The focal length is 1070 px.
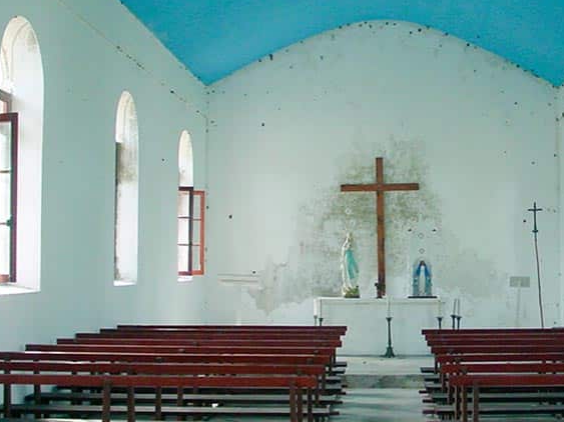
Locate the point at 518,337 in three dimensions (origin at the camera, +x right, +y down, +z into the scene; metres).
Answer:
(2.07, 1.11, 9.35)

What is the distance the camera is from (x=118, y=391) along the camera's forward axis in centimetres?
827

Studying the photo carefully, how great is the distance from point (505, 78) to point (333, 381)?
26.2 ft

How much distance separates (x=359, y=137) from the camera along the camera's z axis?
52.1 ft

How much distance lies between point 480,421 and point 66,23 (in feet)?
16.2

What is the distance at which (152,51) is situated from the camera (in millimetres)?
12757

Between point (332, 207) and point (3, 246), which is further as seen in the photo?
point (332, 207)

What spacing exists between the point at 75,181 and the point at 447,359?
3.97 m

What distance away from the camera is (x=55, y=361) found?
7.58 meters

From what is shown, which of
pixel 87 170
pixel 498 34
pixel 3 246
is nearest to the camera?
pixel 3 246

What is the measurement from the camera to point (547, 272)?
1544cm

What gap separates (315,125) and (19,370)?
368 inches

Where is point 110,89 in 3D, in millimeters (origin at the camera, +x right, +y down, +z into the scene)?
(-1732, -1236, 11014)

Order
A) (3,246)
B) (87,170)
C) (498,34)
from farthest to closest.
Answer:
(498,34), (87,170), (3,246)

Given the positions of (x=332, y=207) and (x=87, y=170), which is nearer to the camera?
(x=87, y=170)

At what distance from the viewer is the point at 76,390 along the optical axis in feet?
27.7

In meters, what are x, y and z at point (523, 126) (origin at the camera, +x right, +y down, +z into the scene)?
(3.55, -1.24, 15.59)

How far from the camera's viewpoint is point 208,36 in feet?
44.7

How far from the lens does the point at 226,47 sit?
1449 cm

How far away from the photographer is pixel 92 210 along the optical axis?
1041 centimetres

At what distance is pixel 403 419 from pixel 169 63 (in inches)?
238

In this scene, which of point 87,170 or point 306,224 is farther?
point 306,224

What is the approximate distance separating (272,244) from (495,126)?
12.2ft
